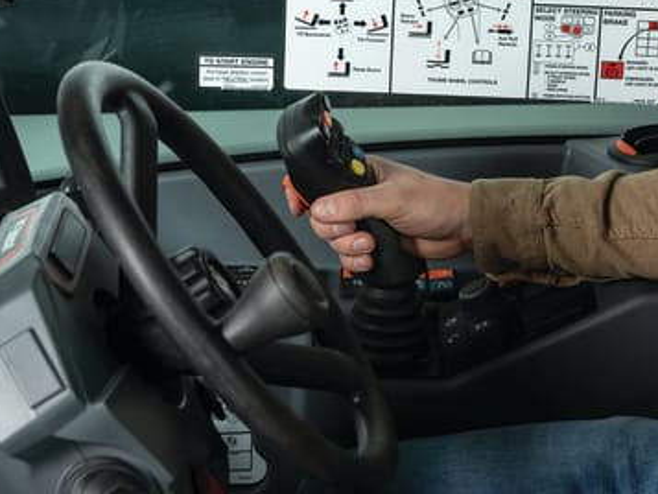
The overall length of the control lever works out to 0.24 m.
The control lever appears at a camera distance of 1.48 m.
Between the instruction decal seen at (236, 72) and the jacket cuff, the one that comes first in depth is the jacket cuff.
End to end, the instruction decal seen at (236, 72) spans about 0.07 m.
